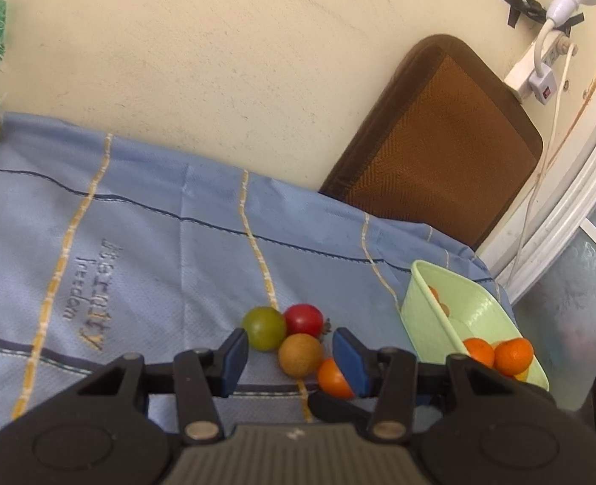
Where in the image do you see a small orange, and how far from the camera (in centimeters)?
(331, 379), 17.2 centimeters

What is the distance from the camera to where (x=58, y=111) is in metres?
0.248

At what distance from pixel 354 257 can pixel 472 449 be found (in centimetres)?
32.5

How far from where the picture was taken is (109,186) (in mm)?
249

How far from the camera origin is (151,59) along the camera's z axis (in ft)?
0.833

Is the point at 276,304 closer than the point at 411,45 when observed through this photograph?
Yes

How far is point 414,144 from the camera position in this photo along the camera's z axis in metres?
0.374

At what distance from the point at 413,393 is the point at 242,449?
0.046 metres

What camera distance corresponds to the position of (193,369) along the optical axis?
0.279 ft

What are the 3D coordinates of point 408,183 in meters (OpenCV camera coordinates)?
(0.151, -0.082, 0.412)

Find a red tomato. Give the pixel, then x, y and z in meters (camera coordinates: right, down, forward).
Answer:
(303, 318), at (0.004, 0.050, 0.202)

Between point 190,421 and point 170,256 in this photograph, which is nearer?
point 190,421

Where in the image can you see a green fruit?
(264, 328)

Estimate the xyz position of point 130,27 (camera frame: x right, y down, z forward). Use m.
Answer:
(-0.162, -0.213, 0.224)

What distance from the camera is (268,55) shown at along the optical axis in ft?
0.937

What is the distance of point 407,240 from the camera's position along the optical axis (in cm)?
41.2

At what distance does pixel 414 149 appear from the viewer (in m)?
0.379

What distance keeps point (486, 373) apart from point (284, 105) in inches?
12.69

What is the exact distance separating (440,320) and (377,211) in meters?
0.227

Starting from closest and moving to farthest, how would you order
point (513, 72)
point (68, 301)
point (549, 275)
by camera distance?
point (68, 301) → point (513, 72) → point (549, 275)

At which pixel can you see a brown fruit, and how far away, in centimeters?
[300,355], 17.7 centimeters
